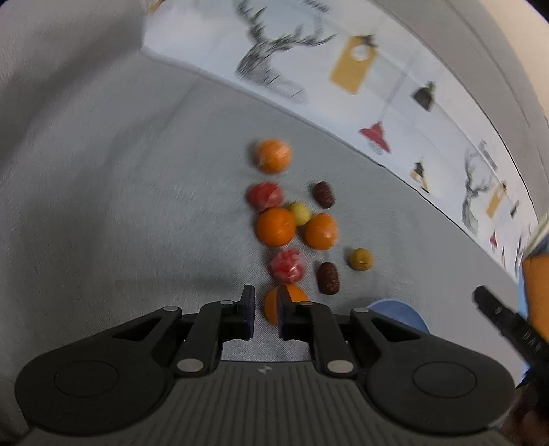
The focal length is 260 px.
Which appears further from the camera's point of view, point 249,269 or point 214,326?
point 249,269

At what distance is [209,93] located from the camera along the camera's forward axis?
11.56 inches

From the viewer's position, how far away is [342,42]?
0.36 metres

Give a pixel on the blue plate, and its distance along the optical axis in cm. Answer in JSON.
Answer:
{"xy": [398, 309], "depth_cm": 26.2}

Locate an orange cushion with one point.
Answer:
[536, 274]

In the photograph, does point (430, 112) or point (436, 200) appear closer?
point (430, 112)

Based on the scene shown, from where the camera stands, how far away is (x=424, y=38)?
32.9 centimetres

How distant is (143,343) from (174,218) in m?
0.16

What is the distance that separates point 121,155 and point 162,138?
0.156 feet

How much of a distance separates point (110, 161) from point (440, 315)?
49.0 cm

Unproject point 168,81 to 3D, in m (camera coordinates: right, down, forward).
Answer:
(-0.124, -0.185, 0.268)

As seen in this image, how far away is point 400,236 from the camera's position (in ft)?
1.16

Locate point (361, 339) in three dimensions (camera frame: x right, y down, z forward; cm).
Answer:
(3.4, 3.9, 8.1)

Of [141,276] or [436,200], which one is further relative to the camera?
[436,200]

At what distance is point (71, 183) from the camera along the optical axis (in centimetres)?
17.1

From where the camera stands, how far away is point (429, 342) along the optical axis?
6.3cm

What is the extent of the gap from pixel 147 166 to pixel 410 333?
0.23 m

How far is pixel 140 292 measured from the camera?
6.80 inches

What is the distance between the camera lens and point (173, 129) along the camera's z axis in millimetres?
244
